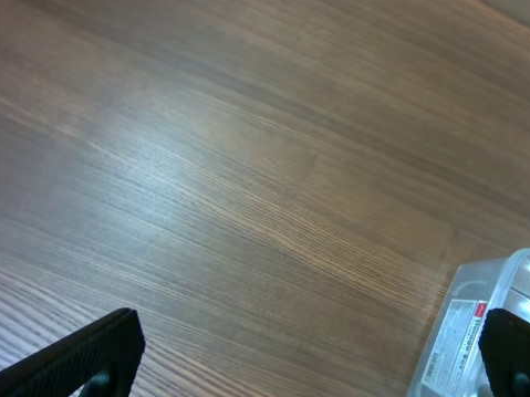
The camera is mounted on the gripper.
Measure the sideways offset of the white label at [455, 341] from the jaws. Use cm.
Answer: Roughly 11.7 centimetres to the right for the white label at [455, 341].
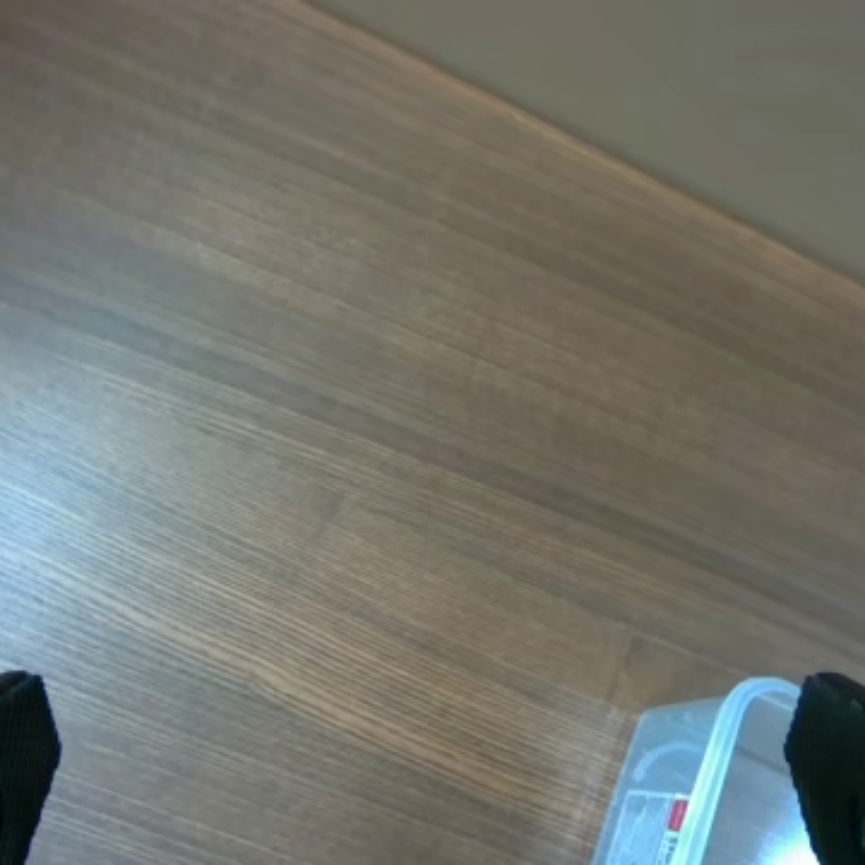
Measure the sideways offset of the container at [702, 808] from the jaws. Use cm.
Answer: Roughly 9.8 centimetres to the right for the container at [702, 808].
